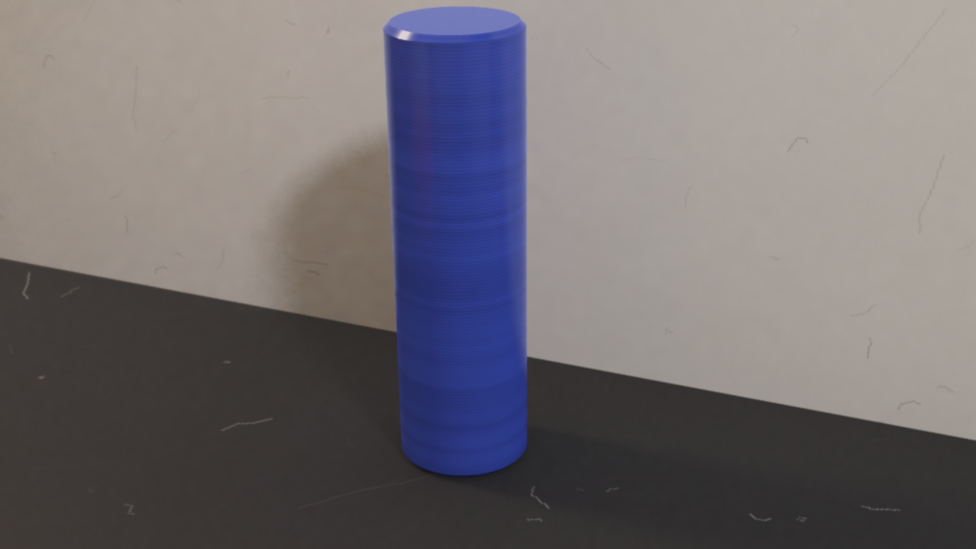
The 3D distance between the cylinder at (x=459, y=234) and the surface at (x=542, y=346) comes to 7.3 centimeters.
The actual distance between the surface at (x=477, y=346) and the surface at (x=391, y=305) is close to 7.4 centimeters.
Measured point to point, the surface at (x=62, y=213) and the surface at (x=170, y=277) are 3.6 centimeters apart.
The surface at (x=525, y=221) and the surface at (x=770, y=15) are 6.3 centimeters apart.
